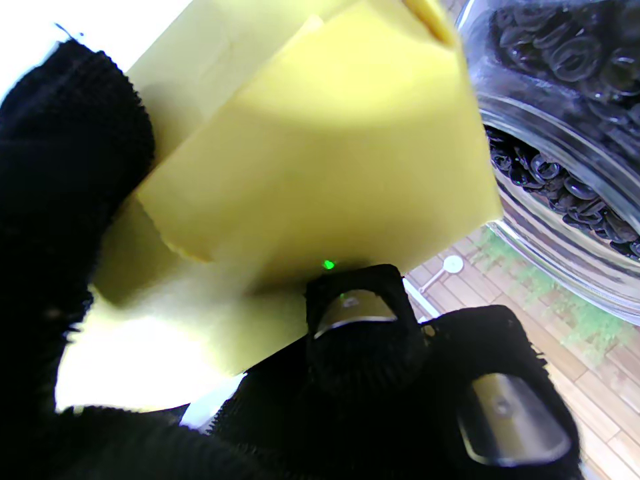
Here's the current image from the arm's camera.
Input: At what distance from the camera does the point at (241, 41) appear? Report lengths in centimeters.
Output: 6.7 cm.
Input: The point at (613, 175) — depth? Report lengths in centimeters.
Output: 6.9 cm.
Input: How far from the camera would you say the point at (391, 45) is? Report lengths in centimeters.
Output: 6.2 cm.
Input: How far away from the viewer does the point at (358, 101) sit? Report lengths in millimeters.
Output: 66 mm.
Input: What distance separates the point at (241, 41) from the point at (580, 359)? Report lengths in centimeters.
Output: 58.6 cm.
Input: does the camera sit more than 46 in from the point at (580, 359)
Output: No.
